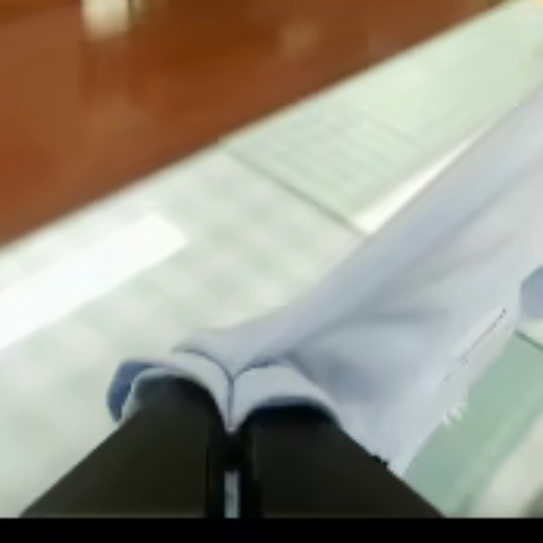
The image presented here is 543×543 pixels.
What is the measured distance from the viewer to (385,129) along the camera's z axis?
1346mm

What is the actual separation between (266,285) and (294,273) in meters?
0.05

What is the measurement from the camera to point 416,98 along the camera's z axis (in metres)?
1.46

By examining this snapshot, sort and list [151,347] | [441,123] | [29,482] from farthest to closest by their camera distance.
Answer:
1. [441,123]
2. [151,347]
3. [29,482]

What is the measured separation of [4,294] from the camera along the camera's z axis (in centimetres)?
89.9

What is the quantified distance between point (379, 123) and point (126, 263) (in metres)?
0.60

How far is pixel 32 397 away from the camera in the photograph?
2.613 feet

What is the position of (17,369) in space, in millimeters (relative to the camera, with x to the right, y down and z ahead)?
(-281, 109, 819)

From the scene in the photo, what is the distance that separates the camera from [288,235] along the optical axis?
42.54 inches

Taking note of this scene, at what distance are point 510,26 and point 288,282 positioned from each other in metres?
1.14

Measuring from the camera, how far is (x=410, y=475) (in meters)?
0.82

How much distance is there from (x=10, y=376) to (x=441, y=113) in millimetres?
959

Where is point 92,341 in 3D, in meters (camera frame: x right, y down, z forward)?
(-0.209, 0.082, 0.869)

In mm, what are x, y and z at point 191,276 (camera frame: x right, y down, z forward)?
(-105, 6, 984)

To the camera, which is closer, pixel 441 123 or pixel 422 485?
pixel 422 485

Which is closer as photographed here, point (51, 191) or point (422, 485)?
point (422, 485)

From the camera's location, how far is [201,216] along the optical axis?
1.08 metres

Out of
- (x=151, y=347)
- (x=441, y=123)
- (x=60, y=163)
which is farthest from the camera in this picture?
(x=441, y=123)

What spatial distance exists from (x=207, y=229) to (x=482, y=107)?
0.70 meters

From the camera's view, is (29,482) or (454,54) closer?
(29,482)

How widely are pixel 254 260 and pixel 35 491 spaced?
1.427 feet

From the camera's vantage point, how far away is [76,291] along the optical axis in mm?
925

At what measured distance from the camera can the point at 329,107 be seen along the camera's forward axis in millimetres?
1367
